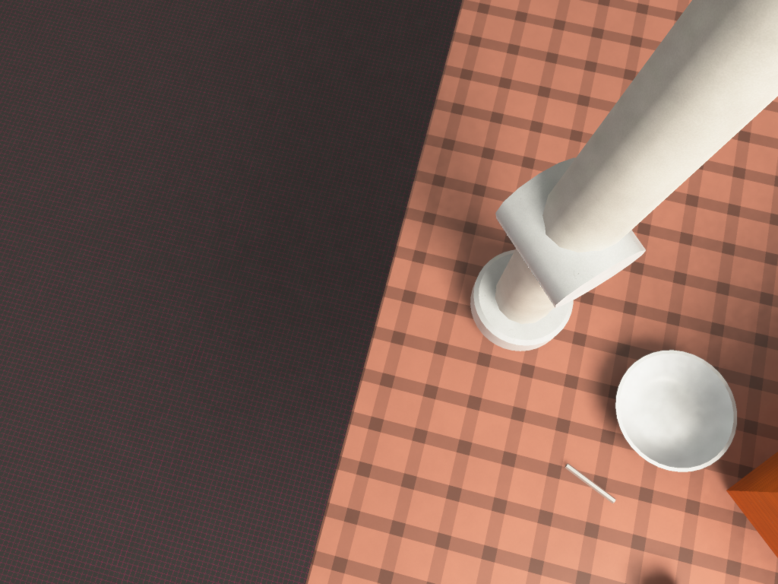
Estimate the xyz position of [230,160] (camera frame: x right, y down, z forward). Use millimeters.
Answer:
(-379, -313, 1663)

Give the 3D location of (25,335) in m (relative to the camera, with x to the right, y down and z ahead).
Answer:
(-0.814, 0.098, 1.556)

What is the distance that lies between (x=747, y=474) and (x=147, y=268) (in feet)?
4.380

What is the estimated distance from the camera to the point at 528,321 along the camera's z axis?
59.2cm

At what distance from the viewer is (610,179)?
0.350 metres

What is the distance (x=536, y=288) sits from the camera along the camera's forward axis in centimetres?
49.9

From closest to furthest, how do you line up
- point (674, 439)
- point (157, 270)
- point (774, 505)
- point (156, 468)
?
1. point (774, 505)
2. point (674, 439)
3. point (156, 468)
4. point (157, 270)

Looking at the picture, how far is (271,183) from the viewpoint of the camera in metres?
1.647

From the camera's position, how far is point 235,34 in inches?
68.99

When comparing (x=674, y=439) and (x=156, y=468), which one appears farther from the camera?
(x=156, y=468)

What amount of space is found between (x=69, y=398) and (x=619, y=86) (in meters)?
1.315

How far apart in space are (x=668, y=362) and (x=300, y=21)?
1.450 metres

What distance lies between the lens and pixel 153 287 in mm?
1583

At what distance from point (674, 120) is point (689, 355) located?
1.176 feet

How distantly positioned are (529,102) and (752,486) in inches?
15.81

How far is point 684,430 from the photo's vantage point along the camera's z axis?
0.606m

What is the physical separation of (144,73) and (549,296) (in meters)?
1.561

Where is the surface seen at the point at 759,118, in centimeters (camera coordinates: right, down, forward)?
(36.7, -17.2, 68.8)

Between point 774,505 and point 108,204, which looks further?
point 108,204

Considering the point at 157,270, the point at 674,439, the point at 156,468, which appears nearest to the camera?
the point at 674,439

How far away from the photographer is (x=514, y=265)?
50.9cm

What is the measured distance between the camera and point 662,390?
61.6cm

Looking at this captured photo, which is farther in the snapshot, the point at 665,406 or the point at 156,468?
the point at 156,468
